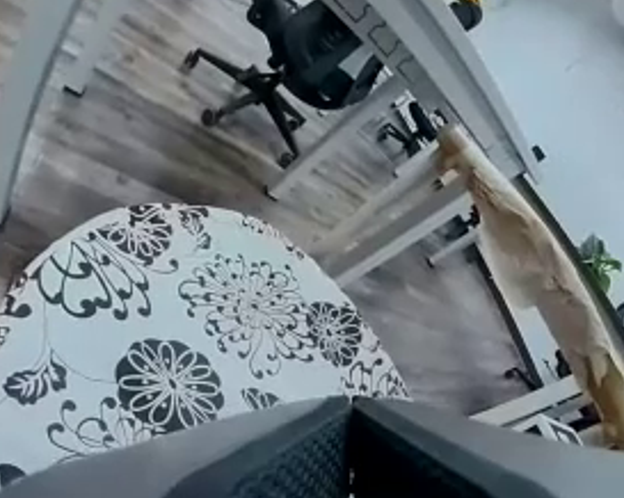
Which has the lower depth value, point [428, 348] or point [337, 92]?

point [337, 92]

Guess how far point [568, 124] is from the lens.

3.00 metres

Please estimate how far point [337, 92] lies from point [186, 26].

1.00 metres

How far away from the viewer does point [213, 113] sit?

1.24 metres

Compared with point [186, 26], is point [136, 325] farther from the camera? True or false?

false

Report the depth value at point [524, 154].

0.59 metres

